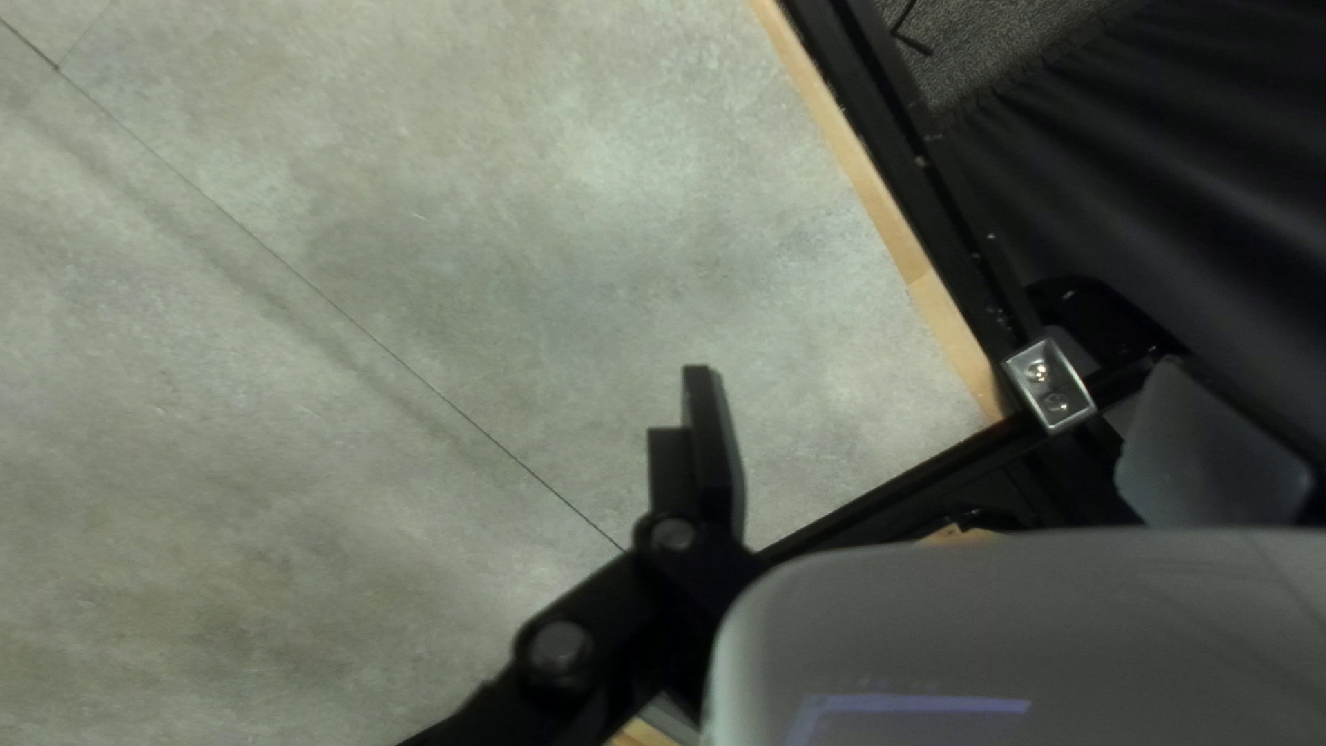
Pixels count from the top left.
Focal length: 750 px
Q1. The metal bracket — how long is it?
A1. Looks like 34 mm.

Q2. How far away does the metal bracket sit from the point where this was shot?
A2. The depth is 282 mm.

